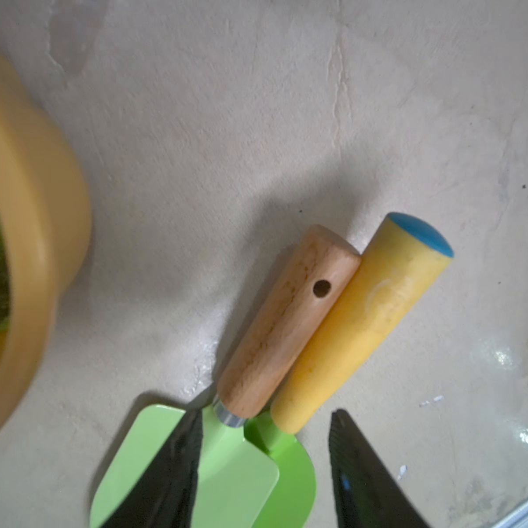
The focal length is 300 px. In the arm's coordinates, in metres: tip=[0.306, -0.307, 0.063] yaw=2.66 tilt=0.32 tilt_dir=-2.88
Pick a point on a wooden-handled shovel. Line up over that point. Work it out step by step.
Wooden-handled shovel: pixel (286, 315)
Where the gripper would land: (263, 384)
Offset right in the image ~ 0.008 m
Offset up in the image ~ 0.027 m
Image right, in the arm's axes = (cos(yaw), sin(yaw)) = (cos(2.66), sin(2.66)) = (-0.886, 0.463)
Image up, in the arm's axes = (-sin(yaw), cos(yaw)) = (-0.463, -0.886)
Move = offset right * image right + offset up * image up = 0.008 * (-0.886, 0.463) + 0.027 * (-0.463, -0.886) = (-0.020, -0.020) m
Goal = tip + move = (0.306, -0.307) + (-0.020, -0.020) = (0.286, -0.327) m
Length of the move = sqrt((-0.020)**2 + (-0.020)**2) = 0.028 m
Lined up to begin with (within 0.02 m)? 0.028 >= 0.02, so no
